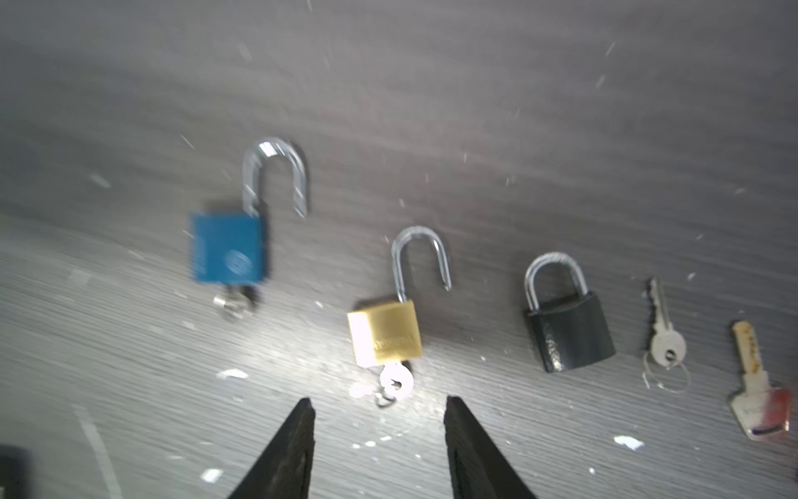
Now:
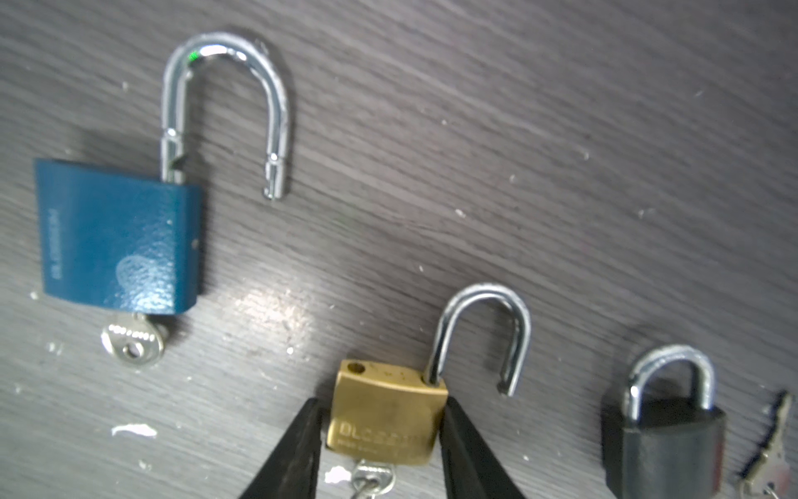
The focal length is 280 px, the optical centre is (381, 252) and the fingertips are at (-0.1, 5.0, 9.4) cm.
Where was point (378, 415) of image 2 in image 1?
[374, 329]
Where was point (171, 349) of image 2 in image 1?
[252, 314]
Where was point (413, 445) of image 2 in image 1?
[405, 343]
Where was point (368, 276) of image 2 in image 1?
[358, 250]
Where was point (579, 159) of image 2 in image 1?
[461, 160]
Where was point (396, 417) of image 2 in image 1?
[388, 327]
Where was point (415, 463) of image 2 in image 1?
[413, 355]
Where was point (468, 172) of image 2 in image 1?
[402, 181]
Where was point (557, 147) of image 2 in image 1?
[448, 156]
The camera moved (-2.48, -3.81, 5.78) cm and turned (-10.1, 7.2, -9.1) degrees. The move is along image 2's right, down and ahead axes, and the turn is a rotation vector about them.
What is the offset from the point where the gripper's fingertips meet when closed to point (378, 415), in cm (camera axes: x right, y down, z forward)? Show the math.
Same point in image 1: (374, 329)
Lens distortion: small
Without the rotation = (374, 329) rotated by (10.1, -7.2, 9.1) degrees = (331, 274)
Disparity in y = 274 - 415 = -141 px
Pixels from centre = 274 - 252 = 22 px
Depth = (focal length * move down - pixels from centre * move ahead) / disparity = (280 * (-3.81) - 22 * 5.78) / (-141) = (-1066.8 - 127.16) / (-141) = -1193.96 / (-141) = 8.5 cm
Right of the camera ~ -0.1 cm
Down from the camera ~ 4.6 cm
Offset = (right, down, depth) - fingertips = (-0.1, 4.6, 8.5) - (-0.1, 5.0, 9.4) = (0.0, -0.4, -0.9) cm
Between the fingers? yes
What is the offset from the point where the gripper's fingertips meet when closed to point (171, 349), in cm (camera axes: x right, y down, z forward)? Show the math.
Same point in image 1: (252, 314)
Lens distortion: small
Without the rotation = (252, 314) rotated by (10.1, -7.2, 9.1) degrees = (204, 241)
Disparity in y = 241 - 349 = -108 px
Pixels from centre = 241 - 252 = -11 px
Depth = (focal length * move down - pixels from centre * move ahead) / disparity = (280 * (-3.81) - (-11) * 5.78) / (-108) = (-1066.8 - (-63.58)) / (-108) = -1003.22 / (-108) = 9.3 cm
Right of the camera ~ -7.0 cm
Down from the camera ~ 3.0 cm
Offset = (right, down, depth) - fingertips = (-7.0, 3.0, 9.3) - (-0.1, 5.0, 9.4) = (-6.9, -2.0, -0.1) cm
Between the fingers? no
